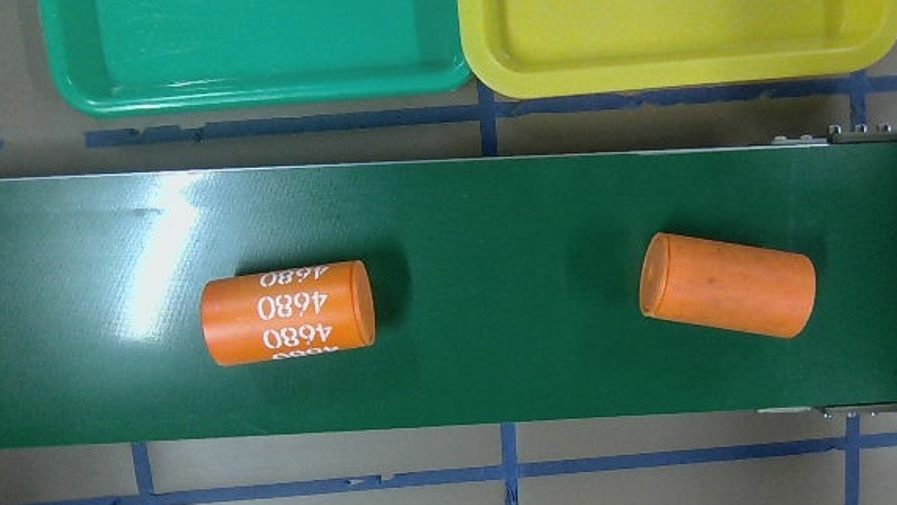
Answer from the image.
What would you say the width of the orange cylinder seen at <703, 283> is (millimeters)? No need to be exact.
45 mm

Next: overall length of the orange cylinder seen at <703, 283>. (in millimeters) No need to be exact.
90 mm

